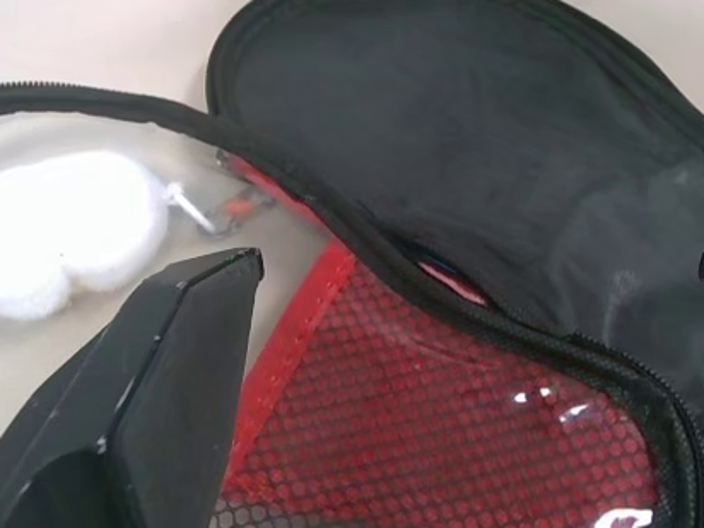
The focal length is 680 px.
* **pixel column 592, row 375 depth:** 158mm
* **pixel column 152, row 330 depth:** 73mm
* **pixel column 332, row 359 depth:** 166mm
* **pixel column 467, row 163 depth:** 232mm
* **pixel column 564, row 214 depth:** 217mm
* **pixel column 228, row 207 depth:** 207mm
